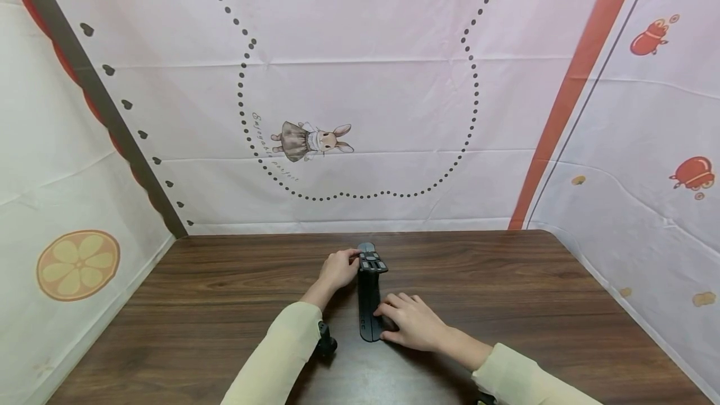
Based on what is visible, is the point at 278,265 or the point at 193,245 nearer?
the point at 278,265

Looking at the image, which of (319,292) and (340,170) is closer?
(319,292)

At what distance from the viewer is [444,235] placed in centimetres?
71.7

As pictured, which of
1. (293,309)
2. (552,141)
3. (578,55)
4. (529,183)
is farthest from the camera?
(529,183)

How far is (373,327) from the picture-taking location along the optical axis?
19.13 inches

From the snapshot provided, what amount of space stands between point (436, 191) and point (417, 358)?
1.301 feet

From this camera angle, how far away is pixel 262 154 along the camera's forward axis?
0.579 meters

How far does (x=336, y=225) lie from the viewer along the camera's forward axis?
70.0 cm

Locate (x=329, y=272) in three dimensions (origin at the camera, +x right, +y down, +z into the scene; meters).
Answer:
(-0.067, 0.144, 0.487)

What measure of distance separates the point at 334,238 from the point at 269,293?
207mm

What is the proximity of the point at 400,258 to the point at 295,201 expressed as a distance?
0.299m

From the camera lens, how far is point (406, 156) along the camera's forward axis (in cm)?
61.4

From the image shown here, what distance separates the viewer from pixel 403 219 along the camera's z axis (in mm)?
692

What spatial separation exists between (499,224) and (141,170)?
864 mm

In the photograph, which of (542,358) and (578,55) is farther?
(578,55)

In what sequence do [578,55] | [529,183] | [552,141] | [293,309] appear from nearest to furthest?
[293,309] → [578,55] → [552,141] → [529,183]

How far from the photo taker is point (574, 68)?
51.2cm

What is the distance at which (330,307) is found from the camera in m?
0.534

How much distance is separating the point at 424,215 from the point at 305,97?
41.5 centimetres

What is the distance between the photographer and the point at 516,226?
717 mm

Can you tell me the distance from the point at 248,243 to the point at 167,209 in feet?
0.690

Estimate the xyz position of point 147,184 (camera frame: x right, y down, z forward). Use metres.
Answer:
(-0.487, -0.044, 0.595)

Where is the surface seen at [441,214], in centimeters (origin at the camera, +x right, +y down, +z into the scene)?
(19.8, 3.7, 69.2)
